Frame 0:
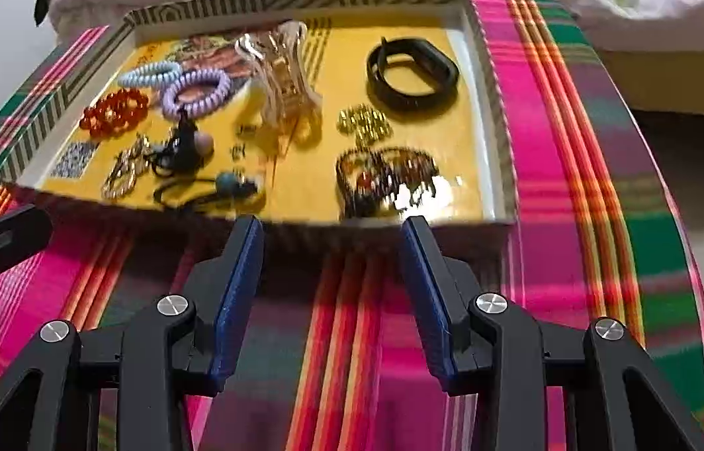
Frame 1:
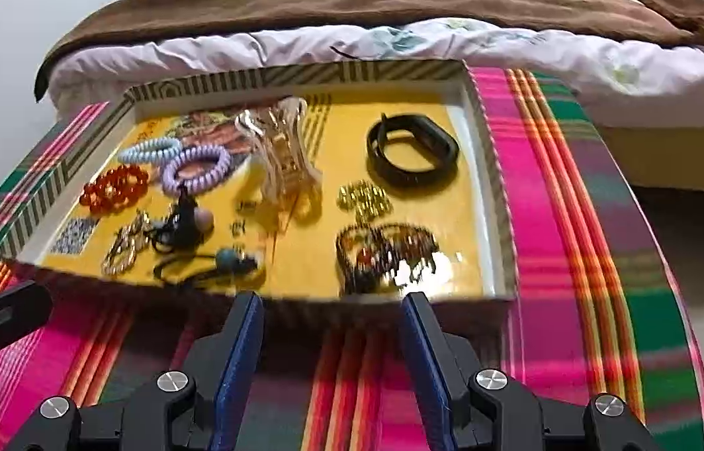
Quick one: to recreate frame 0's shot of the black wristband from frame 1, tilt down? yes
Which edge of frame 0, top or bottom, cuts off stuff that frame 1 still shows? top
